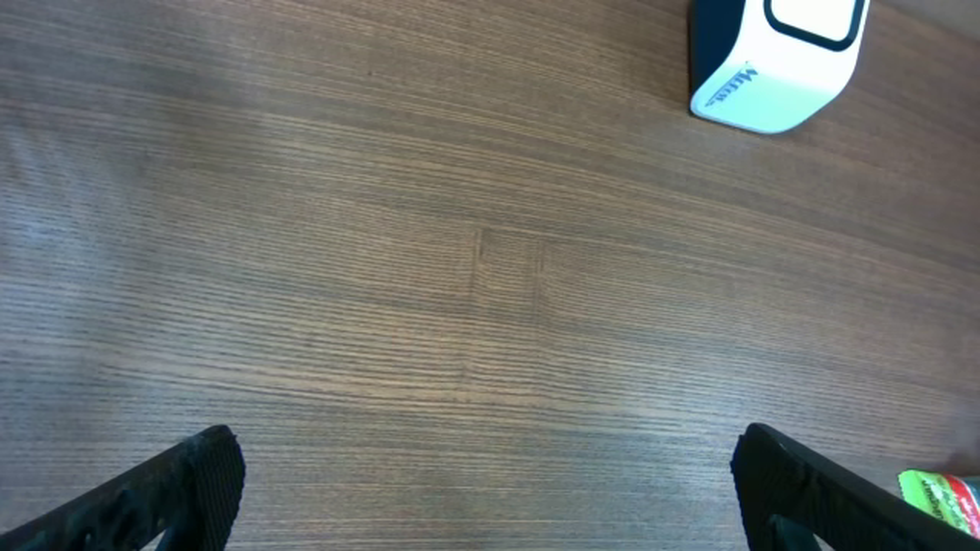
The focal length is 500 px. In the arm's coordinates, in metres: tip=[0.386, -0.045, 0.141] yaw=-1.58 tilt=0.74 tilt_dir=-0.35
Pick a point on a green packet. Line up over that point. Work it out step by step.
Green packet: pixel (940, 495)
Going straight down, the gripper lands at: (394, 418)
Gap right in the image: about 0.350 m
Gap up in the image: about -0.050 m
Image right, in the arm's axes = (cos(yaw), sin(yaw)) = (cos(-1.58), sin(-1.58)) = (-0.009, -1.000)
Image up, in the arm's axes = (-sin(yaw), cos(yaw)) = (1.000, -0.009)
Move = gap right * image right + gap up * image up = 0.350 * (-0.009, -1.000) + (-0.050) * (1.000, -0.009) = (-0.053, -0.350) m
Target = tip + move = (0.386, -0.045) + (-0.053, -0.350) = (0.333, -0.395) m
Length of the move = sqrt((-0.053)^2 + (-0.350)^2) = 0.354 m
Lined up already (within 0.02 m)? 0.354 >= 0.02, so no
